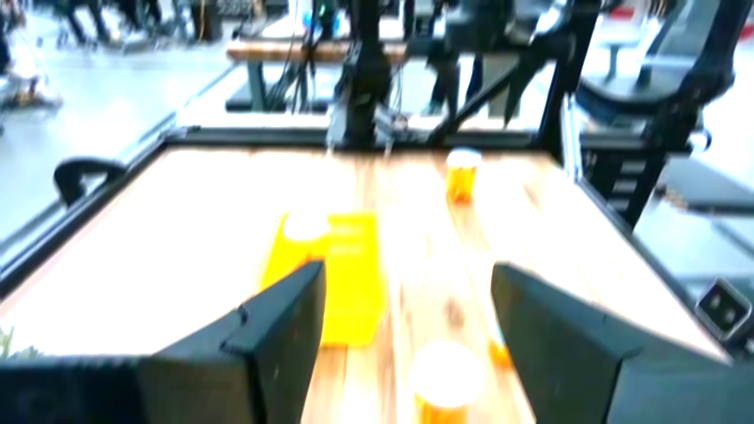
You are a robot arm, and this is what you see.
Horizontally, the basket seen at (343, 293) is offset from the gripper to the left.
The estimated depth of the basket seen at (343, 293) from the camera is 41.4 cm.
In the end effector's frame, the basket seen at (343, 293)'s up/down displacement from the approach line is 16.6 cm down.
